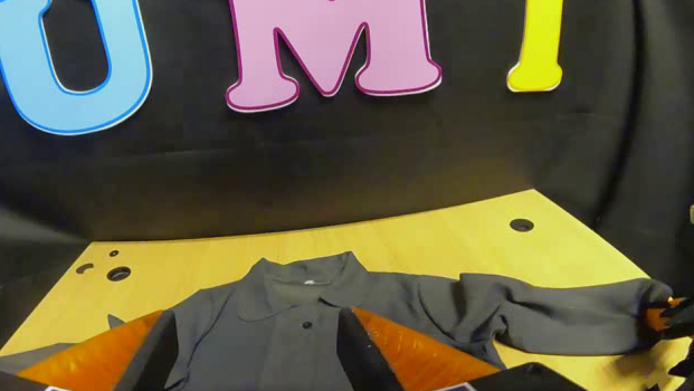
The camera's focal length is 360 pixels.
- Give me the range from the camera to the yellow wooden table near (x=434, y=244). Answer in inches. Tell me briefly.
- Approximately 26.9 inches.
- Find the distance between the spot at (x=111, y=310) and the camera. Answer in inches. Tell me briefly.
- It's 19.6 inches away.
- how far the yellow wooden table near (x=434, y=244) from the spot at (x=552, y=235)
Answer in inches. Tell me briefly.
- Close to 10.6 inches.
- Please identify which of the spot at (x=552, y=235) and the spot at (x=201, y=126) is nearest the camera. Tell me briefly.
- The spot at (x=201, y=126) is nearer.
- What's the depth of the spot at (x=167, y=69) in this frame, in inches? Tell me briefly.
- 18.2 inches.
- Guess how far the spot at (x=256, y=39) is from the lens. Answer in inches. Tell me briefly.
- Looks like 18.3 inches.
